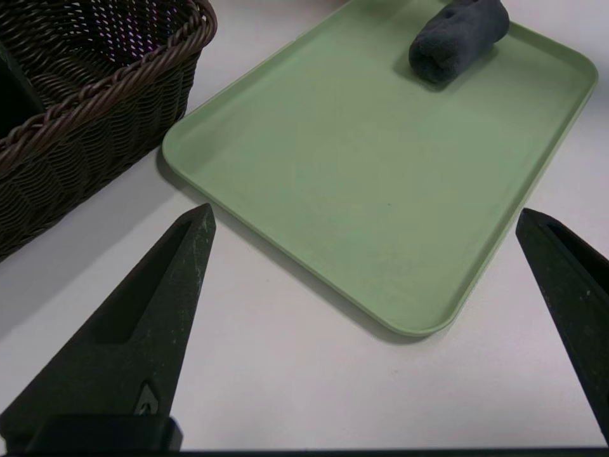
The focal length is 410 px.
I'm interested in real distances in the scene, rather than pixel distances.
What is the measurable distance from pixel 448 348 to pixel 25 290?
29.0cm

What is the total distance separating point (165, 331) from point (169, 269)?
1.4 centimetres

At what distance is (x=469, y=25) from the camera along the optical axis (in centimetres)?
37.2

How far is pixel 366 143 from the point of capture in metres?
0.358

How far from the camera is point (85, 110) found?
24.1 centimetres

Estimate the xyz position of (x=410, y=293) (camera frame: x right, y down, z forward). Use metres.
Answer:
(0.075, 0.046, 0.285)

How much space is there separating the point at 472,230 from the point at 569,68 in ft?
0.838

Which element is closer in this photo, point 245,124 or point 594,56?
point 245,124

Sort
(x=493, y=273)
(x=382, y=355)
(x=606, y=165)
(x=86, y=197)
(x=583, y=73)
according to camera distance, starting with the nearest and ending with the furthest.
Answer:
(x=382, y=355), (x=493, y=273), (x=86, y=197), (x=606, y=165), (x=583, y=73)

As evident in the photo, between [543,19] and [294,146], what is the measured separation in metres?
0.362

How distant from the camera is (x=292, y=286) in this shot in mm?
291

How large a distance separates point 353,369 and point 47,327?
201 millimetres

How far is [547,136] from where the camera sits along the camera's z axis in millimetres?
365

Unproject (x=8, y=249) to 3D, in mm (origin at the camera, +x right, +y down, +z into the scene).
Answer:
(-205, 15, 299)

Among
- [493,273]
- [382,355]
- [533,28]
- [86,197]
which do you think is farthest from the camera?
[533,28]

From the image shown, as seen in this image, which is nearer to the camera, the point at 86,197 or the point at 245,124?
the point at 86,197

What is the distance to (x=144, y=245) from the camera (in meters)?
0.310

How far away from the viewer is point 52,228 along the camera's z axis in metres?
0.317

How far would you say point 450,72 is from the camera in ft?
1.242

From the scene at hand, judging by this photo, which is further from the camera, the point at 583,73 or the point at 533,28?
the point at 533,28

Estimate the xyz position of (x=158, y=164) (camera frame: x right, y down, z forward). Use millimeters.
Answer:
(-120, -53, 348)

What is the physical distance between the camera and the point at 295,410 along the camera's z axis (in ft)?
0.814

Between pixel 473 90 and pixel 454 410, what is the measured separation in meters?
0.302
